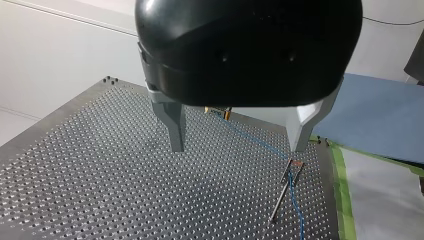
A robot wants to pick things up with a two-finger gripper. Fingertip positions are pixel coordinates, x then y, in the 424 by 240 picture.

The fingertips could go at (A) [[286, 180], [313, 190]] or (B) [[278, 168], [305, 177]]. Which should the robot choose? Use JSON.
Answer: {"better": "B", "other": "misses"}

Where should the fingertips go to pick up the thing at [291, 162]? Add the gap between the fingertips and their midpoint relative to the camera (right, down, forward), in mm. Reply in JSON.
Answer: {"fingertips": [[280, 166], [304, 178]], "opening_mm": 53, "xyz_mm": [157, 88, 620]}

